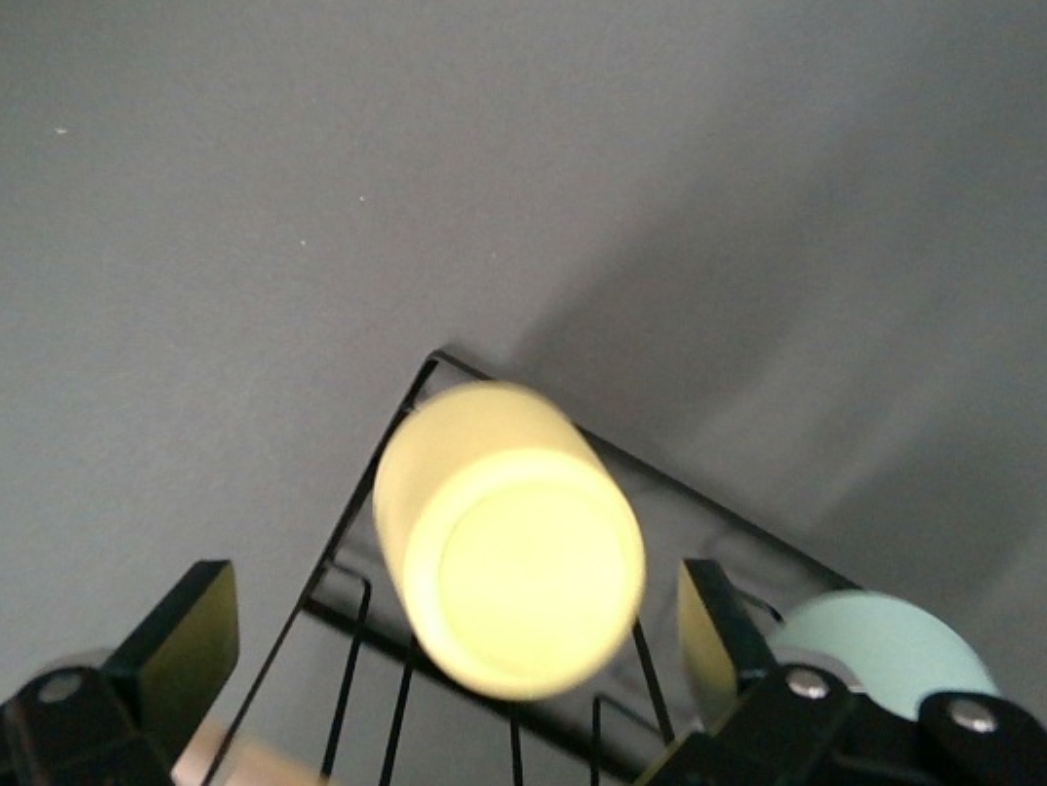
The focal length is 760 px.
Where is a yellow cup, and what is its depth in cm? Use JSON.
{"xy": [511, 541], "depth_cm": 17.8}
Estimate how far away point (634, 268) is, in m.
0.31
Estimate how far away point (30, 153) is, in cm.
31.5
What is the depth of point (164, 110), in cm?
31.0
